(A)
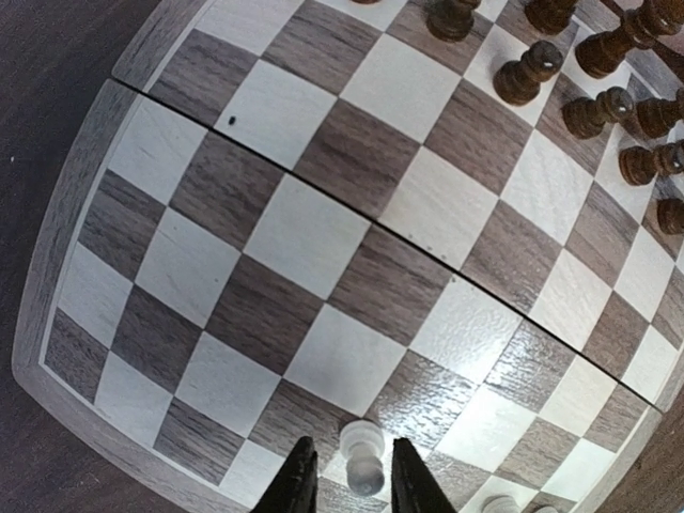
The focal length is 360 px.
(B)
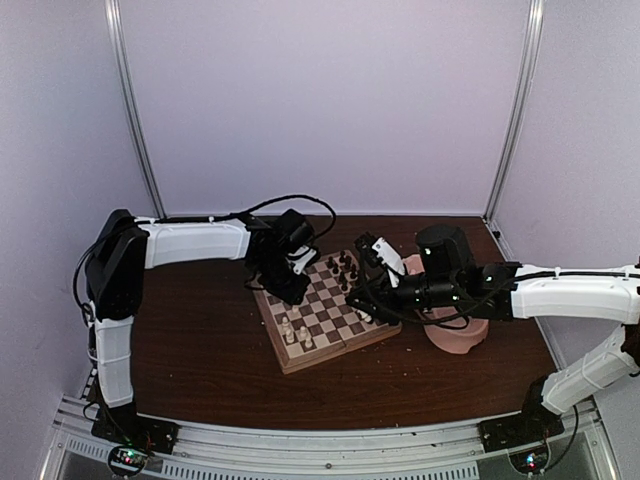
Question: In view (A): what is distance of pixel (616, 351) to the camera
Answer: Approx. 11.7 cm.

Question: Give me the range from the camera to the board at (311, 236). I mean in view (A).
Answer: Approx. 11.0 cm.

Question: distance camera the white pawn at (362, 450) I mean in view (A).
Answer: Approx. 11.6 cm.

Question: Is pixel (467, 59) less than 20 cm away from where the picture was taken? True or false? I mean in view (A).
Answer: True.

